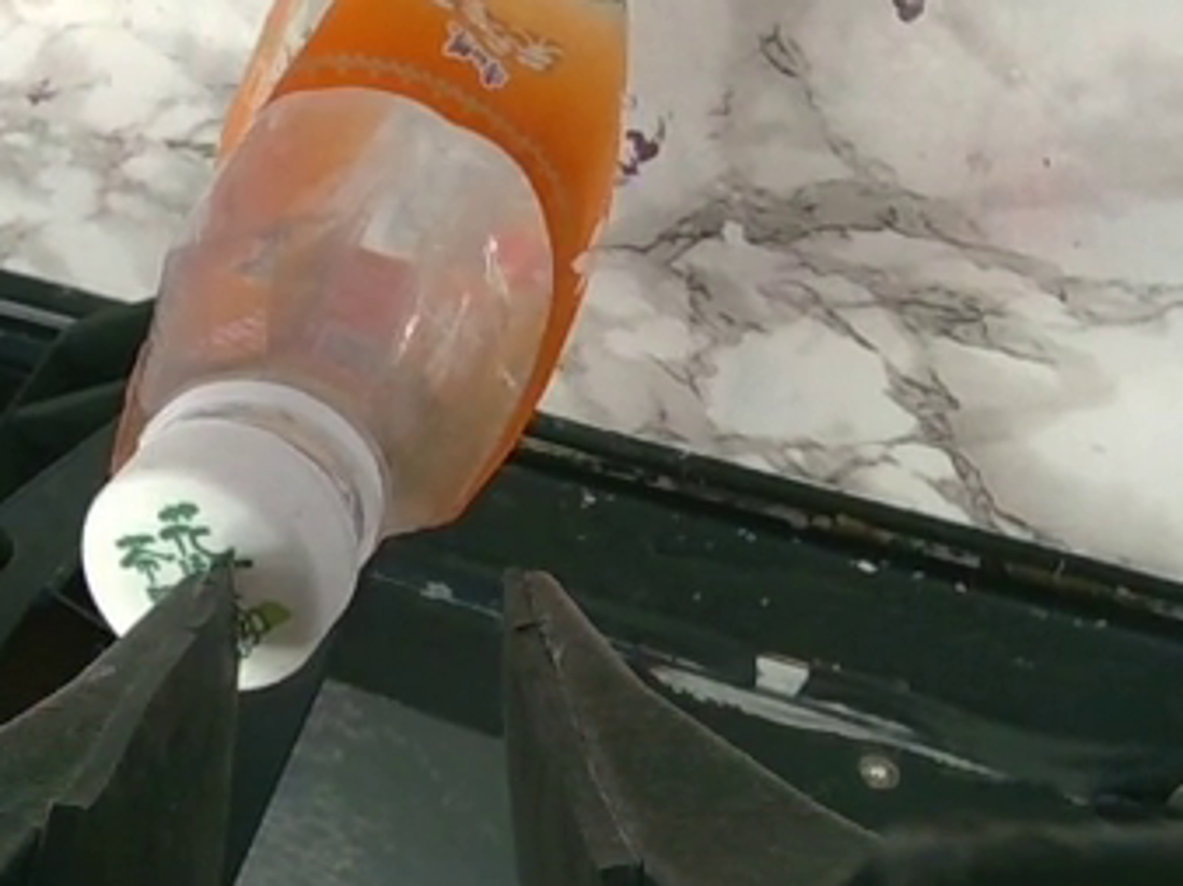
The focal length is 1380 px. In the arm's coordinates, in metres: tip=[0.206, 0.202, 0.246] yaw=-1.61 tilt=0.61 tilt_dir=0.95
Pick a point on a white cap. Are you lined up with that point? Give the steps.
White cap: pixel (246, 474)
Where the gripper would land, going straight down: (908, 46)
Offset right in the picture ≈ -0.015 m
Offset up in the picture ≈ 0.012 m (as if seen from straight overhead; perspective puts the point's pixel below the landing spot)
Picture right, in the arm's axes = (cos(yaw), sin(yaw)) = (cos(-1.61), sin(-1.61)) = (-0.039, -0.999)
Picture up, in the arm's axes = (-sin(yaw), cos(yaw)) = (0.999, -0.039)
Move = offset right × picture right + offset up × picture up = -0.015 × (-0.039, -0.999) + 0.012 × (0.999, -0.039) = (0.013, 0.015) m
New position = tip + move = (0.206, 0.202) + (0.013, 0.015) = (0.219, 0.217) m
Length of the move = √(0.013² + 0.015²) = 0.01985 m
Lined up (within 0.02 m)? 0.01985 < 0.02, so yes
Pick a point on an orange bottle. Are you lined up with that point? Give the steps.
Orange bottle: pixel (376, 271)
Where the gripper would land, going straight down: (908, 46)
Offset right in the picture ≈ -0.020 m
Offset up in the picture ≈ 0.021 m (as if seen from straight overhead; perspective puts the point's pixel below the landing spot)
Picture right, in the arm's axes = (cos(yaw), sin(yaw)) = (cos(-1.61), sin(-1.61)) = (-0.039, -0.999)
Picture up, in the arm's axes = (-sin(yaw), cos(yaw)) = (0.999, -0.039)
Move = offset right × picture right + offset up × picture up = -0.020 × (-0.039, -0.999) + 0.021 × (0.999, -0.039) = (0.022, 0.019) m
New position = tip + move = (0.206, 0.202) + (0.022, 0.019) = (0.228, 0.221) m
Length of the move = √(0.022² + 0.019²) = 0.029 m
Lined up (within 0.02 m)? 0.029 ≥ 0.02, so no
